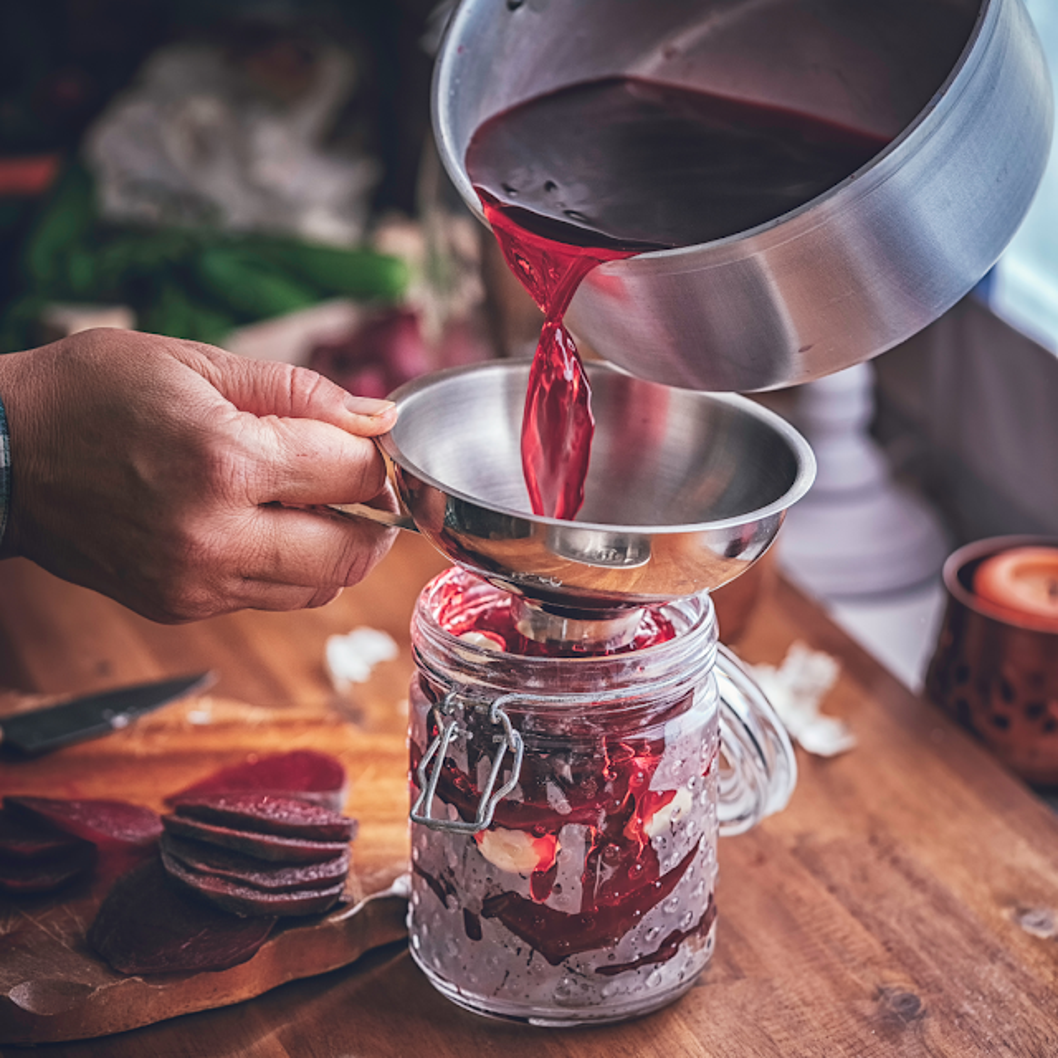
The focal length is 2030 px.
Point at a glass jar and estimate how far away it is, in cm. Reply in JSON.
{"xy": [574, 807], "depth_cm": 62.3}
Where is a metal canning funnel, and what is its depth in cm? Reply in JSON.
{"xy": [635, 490], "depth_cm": 69.1}
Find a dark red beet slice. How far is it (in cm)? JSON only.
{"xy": [253, 867], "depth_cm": 66.8}
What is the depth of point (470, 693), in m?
0.628
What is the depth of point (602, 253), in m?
0.598
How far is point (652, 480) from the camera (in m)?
0.687
